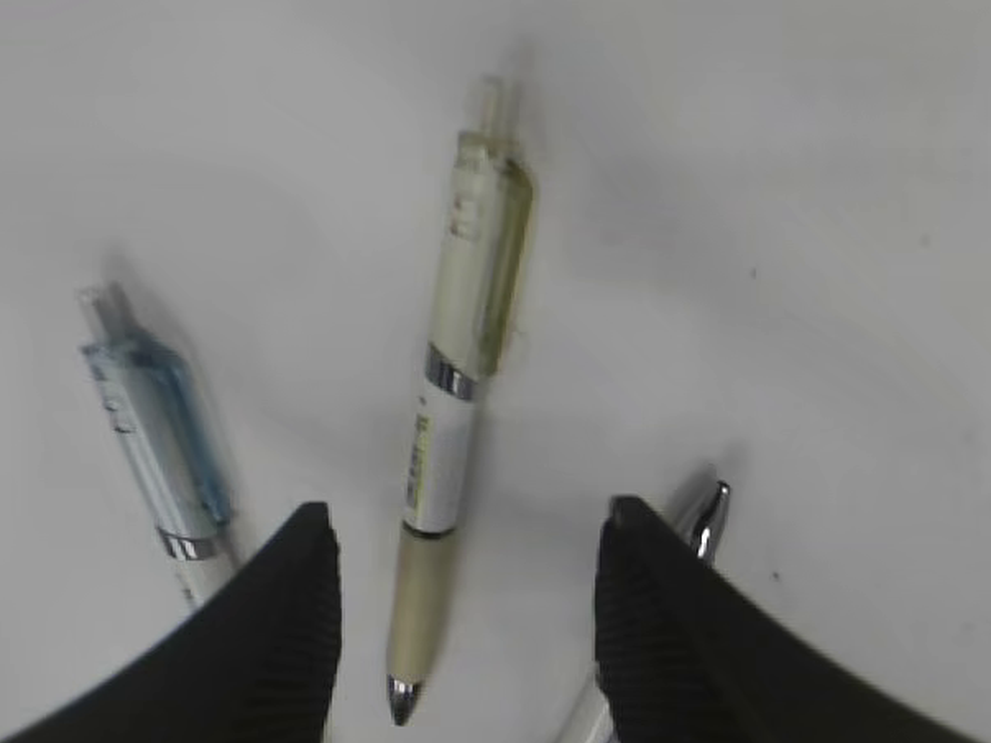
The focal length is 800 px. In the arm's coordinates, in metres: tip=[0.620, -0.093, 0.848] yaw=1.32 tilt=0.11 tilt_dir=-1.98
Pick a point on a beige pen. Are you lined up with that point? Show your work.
Beige pen: at (452, 433)
Where the gripper would land: (482, 392)
Offset right in the picture: about -0.006 m
Offset up in the picture: about -0.009 m
Picture right, in the arm's axes = (cos(yaw), sin(yaw)) = (cos(1.32), sin(1.32)) = (0.248, 0.969)
Picture up, in the arm's axes = (-sin(yaw), cos(yaw)) = (-0.969, 0.248)
Move = offset right * picture right + offset up * picture up = -0.006 * (0.248, 0.969) + (-0.009) * (-0.969, 0.248) = (0.007, -0.008) m
Target = tip + move = (0.620, -0.093) + (0.007, -0.008) = (0.627, -0.101) m
Distance to move = sqrt(0.007^2 + (-0.008)^2) = 0.011 m
Lined up (within 0.02 m)? 0.011 < 0.02, so yes
